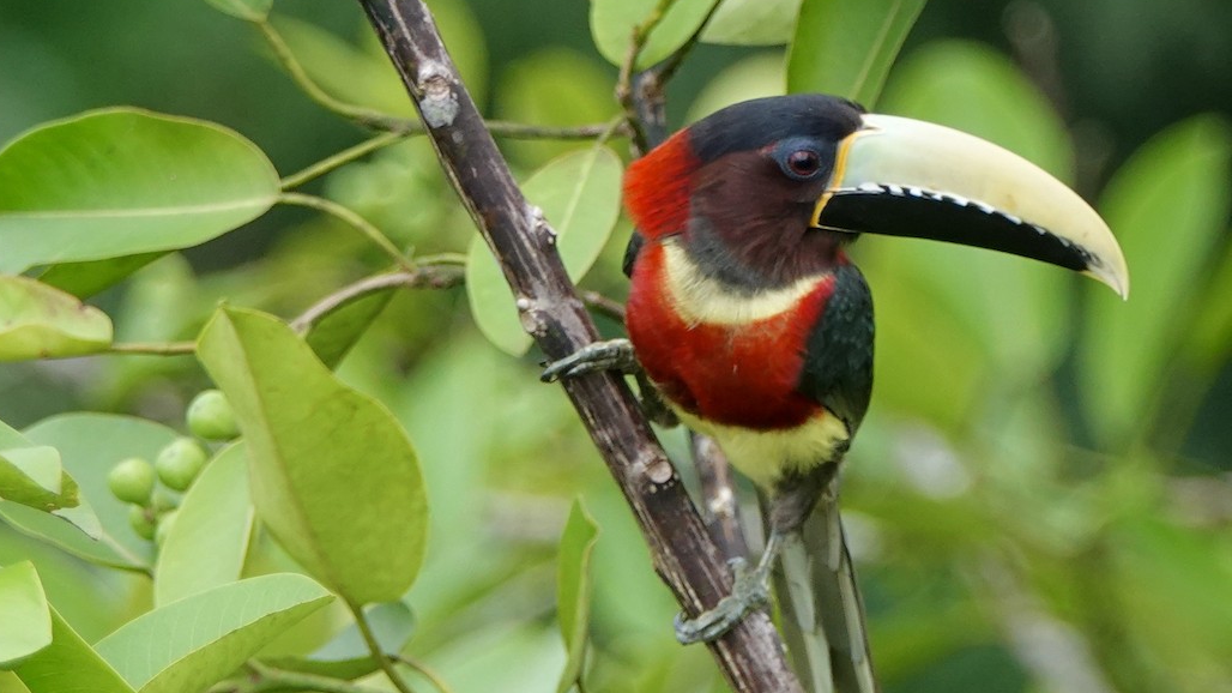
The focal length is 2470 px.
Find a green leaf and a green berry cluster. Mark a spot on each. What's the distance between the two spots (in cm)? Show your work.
Green leaf: pixel (119, 187), depth: about 84.3 cm
Green berry cluster: pixel (173, 466), depth: about 84.1 cm
Difference across the image: about 9.7 cm
Depth difference = 84.3 - 84.1 = 0.2 cm
Straight-line distance = sqrt(difference across the image^2 + depth difference^2) = sqrt(9.7^2 + 0.2^2) = 9.7 cm
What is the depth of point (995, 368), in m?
1.176
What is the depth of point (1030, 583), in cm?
117.6
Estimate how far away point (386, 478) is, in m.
0.766
